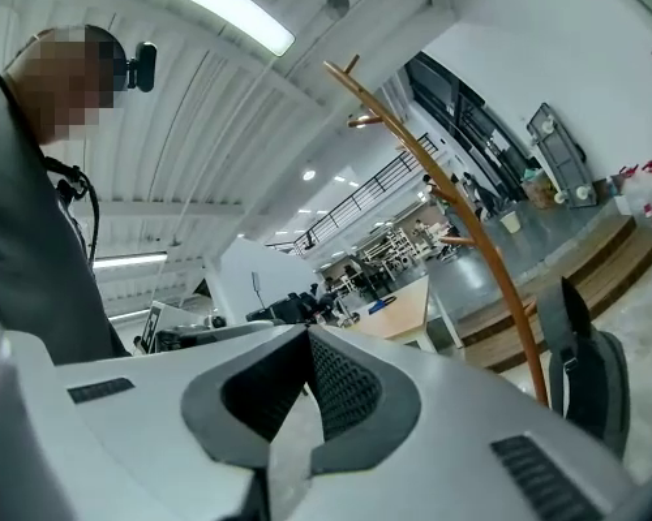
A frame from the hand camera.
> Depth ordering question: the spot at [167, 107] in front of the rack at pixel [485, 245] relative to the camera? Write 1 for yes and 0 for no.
0
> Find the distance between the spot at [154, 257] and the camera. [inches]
I'd say 91.5 in.
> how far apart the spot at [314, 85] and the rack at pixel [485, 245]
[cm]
~220.1 cm
